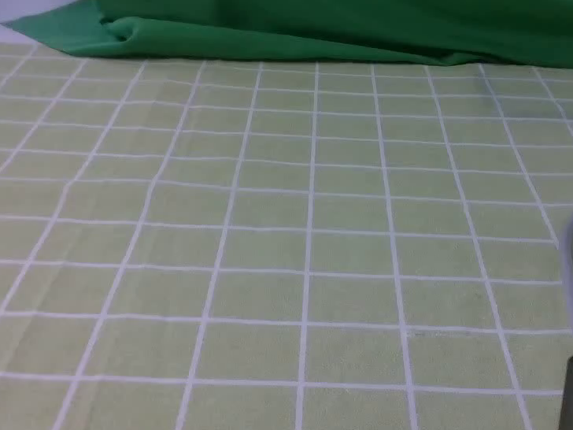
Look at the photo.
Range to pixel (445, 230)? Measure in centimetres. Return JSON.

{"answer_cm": 40.3}

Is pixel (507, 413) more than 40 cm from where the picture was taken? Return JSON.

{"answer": false}

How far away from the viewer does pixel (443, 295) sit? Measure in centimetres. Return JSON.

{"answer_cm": 35.5}

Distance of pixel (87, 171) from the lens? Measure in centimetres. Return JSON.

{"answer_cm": 45.6}

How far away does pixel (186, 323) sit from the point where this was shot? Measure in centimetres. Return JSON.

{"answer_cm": 33.9}

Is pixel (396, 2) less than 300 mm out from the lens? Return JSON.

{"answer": false}

